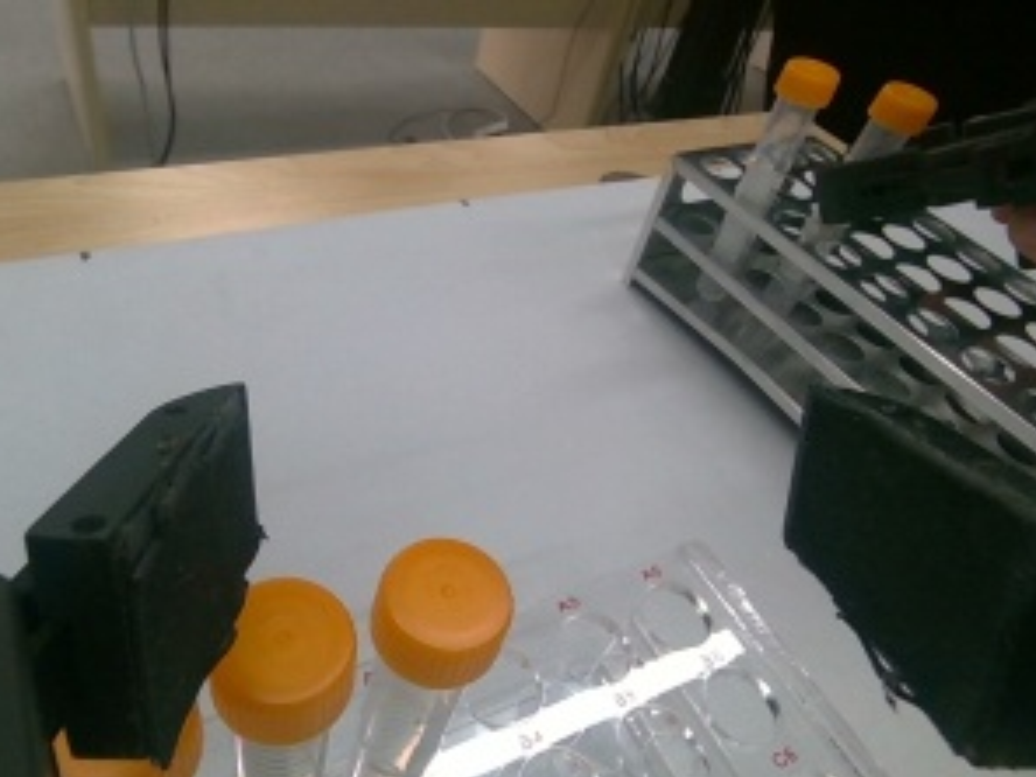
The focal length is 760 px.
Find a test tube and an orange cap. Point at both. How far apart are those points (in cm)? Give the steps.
Test tube: at (442, 603), depth ≈ 11.2 cm
Orange cap: at (288, 670), depth ≈ 10.2 cm
Offset across the image ≈ 2.2 cm
Depth offset = 11.2 − 10.2 = 1.0 cm
Straight-line distance = √(offset across the image² + depth offset²) = √(2.2² + 1.0²) = 2.4 cm
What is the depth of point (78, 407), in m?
0.28
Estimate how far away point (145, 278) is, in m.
0.34
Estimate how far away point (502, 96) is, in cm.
222.4
